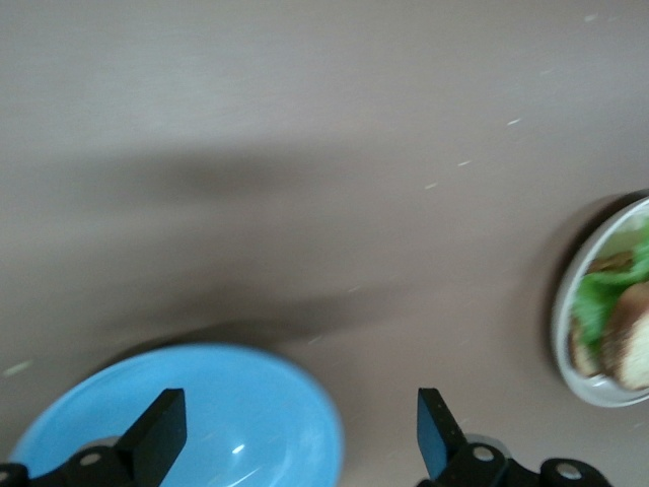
Am I to the right of the blue plate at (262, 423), meaning I should slide left?
(A) No (B) Yes
=> (B) Yes
Tell me whether the slice at (625, 339) sits left of the fingers.
(A) No (B) Yes
=> (A) No
How much farther forward along the tool axis is the blue plate than the fingertips?
(A) 27 cm (B) 42 cm (C) 11 cm (D) 17 cm
=> (C) 11 cm
